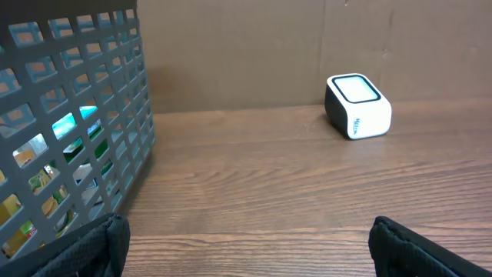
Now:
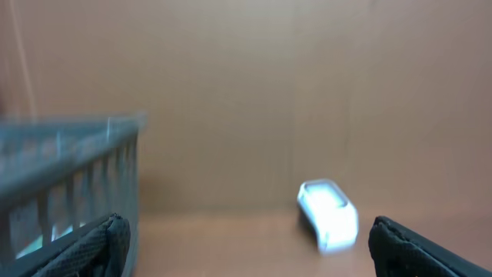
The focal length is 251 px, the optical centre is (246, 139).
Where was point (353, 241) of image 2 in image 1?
[385, 131]
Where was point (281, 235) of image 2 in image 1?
[305, 125]
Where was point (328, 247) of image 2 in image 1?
[358, 132]
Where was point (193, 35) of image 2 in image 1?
out of view
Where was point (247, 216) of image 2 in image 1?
[268, 108]
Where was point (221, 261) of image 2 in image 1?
[240, 146]
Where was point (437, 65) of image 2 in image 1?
out of view
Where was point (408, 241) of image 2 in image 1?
on the gripper
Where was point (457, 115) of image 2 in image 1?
out of view
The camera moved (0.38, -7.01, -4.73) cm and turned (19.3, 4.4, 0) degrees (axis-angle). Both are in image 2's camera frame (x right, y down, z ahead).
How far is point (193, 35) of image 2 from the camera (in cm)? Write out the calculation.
Match in image 1: out of view, so can't triangulate
Depth: about 59.1 cm
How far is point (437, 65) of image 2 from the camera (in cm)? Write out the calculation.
Match in image 1: out of view, so can't triangulate
Depth: about 62.4 cm
